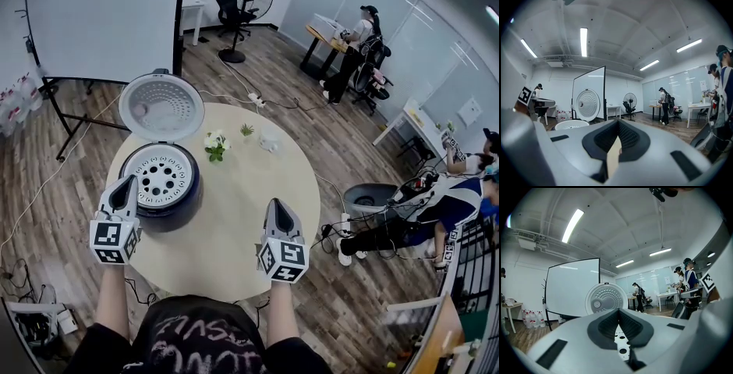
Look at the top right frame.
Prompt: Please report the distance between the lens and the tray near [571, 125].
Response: roughly 0.33 metres

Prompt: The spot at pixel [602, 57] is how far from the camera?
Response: roughly 3.16 metres

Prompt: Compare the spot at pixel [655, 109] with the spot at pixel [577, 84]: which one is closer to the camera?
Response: the spot at pixel [577, 84]

